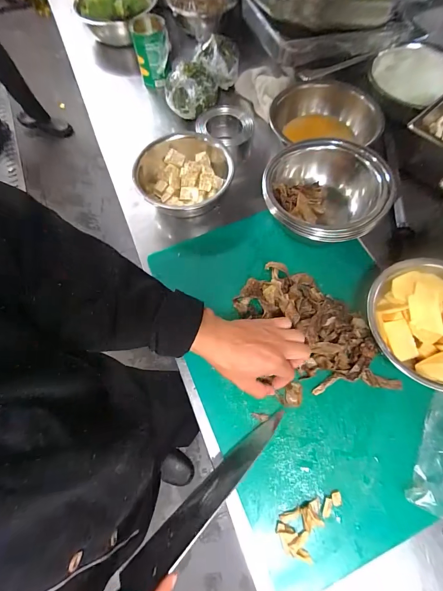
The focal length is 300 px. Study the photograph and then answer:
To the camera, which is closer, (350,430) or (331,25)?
(350,430)

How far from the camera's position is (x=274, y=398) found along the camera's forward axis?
1.364ft

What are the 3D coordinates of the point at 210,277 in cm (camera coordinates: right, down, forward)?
(-1.8, -3.0, 51.3)

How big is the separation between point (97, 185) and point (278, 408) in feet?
5.676

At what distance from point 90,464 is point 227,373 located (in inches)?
6.63

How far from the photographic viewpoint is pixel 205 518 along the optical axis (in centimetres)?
33.0

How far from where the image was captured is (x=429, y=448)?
14.88 inches

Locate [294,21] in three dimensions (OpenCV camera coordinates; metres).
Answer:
(0.141, -0.521, 0.569)

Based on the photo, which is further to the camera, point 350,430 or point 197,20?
point 197,20

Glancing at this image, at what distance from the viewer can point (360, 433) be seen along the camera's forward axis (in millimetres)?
394

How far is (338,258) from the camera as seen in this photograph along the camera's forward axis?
501 mm

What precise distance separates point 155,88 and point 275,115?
0.301 m

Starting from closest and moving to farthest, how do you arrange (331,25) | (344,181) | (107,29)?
(344,181) → (331,25) → (107,29)

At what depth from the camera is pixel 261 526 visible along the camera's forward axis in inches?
14.14

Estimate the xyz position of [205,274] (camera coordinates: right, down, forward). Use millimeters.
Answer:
(-26, -36, 515)

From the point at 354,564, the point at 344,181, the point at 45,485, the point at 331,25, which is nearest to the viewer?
the point at 45,485

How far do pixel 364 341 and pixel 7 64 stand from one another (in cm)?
234.9

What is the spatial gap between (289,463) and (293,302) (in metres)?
0.217

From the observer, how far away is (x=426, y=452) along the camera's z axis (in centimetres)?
37.8

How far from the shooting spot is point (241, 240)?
1.650 ft

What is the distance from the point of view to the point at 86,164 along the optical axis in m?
1.785

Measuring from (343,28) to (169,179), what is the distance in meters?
0.456

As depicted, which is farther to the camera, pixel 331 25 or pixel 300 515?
pixel 331 25
